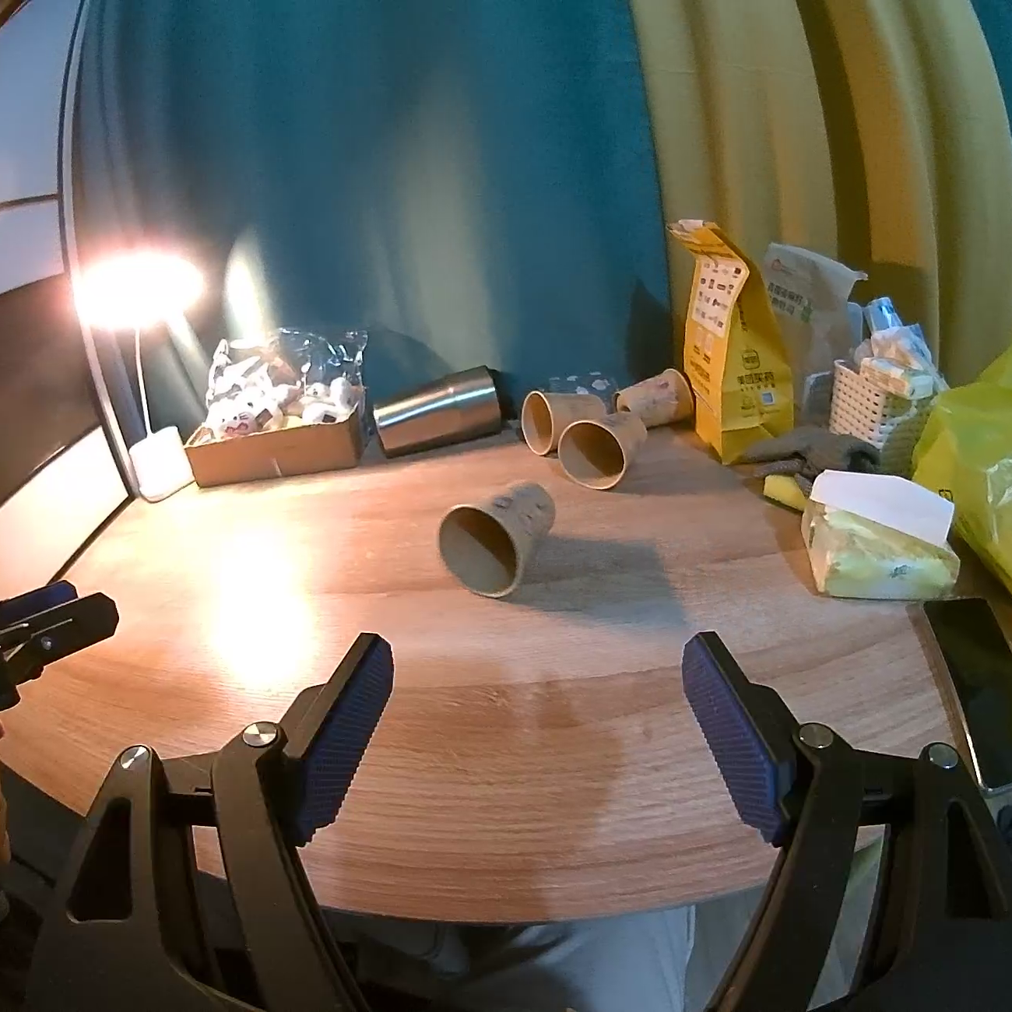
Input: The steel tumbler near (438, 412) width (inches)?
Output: 3.1 inches.
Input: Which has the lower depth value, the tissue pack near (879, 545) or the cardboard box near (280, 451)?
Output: The tissue pack.
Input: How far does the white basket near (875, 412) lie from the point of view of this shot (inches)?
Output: 14.8 inches.
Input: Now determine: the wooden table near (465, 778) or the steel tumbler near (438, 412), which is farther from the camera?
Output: The steel tumbler.
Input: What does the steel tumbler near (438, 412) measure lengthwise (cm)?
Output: 15.0 centimetres.
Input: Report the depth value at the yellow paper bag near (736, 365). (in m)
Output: 0.445 metres.
